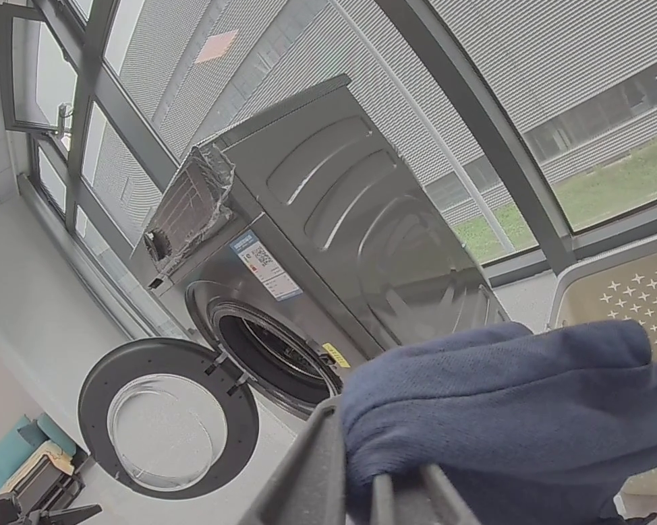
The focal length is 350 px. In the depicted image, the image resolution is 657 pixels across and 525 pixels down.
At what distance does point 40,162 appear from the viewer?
3.144 metres

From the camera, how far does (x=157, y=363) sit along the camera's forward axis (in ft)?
2.611

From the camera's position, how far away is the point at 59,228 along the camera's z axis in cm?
354.9

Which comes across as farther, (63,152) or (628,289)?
(63,152)

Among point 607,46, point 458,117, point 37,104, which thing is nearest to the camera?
point 607,46

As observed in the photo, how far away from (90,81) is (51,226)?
278.5cm

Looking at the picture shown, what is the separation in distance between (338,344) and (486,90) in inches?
31.00

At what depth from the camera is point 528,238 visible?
1071mm

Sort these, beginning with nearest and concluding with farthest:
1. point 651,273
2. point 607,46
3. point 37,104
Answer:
1. point 651,273
2. point 607,46
3. point 37,104

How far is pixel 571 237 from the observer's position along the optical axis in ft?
3.146

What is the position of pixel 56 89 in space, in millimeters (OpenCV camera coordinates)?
(-2066, -1221, 2039)

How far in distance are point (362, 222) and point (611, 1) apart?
839mm

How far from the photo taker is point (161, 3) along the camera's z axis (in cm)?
119.0

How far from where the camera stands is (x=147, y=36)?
4.435 feet

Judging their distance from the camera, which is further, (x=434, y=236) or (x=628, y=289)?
(x=434, y=236)

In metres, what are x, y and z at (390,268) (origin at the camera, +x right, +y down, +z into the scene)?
(0.103, 0.011, 0.575)

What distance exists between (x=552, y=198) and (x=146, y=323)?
13.671 feet

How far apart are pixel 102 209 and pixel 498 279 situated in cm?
310.0

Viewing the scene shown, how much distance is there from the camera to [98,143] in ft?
7.164

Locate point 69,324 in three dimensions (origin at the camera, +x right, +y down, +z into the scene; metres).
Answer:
(-2.914, 0.770, 3.458)

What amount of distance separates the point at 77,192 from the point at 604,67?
3.565 metres

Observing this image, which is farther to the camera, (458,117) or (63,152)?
(63,152)

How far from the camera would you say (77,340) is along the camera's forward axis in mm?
3471
